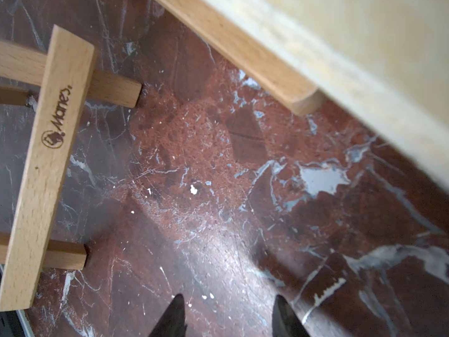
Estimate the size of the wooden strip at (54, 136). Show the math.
Actual size ≈ 18.9 cm
Opposite edges: (19, 308), (75, 36)
Size in pixels = √((75 − 19)² + (308 − 36)²) = 278 px
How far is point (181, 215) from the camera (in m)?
0.147
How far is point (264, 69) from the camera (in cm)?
7.7
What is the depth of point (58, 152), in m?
0.131
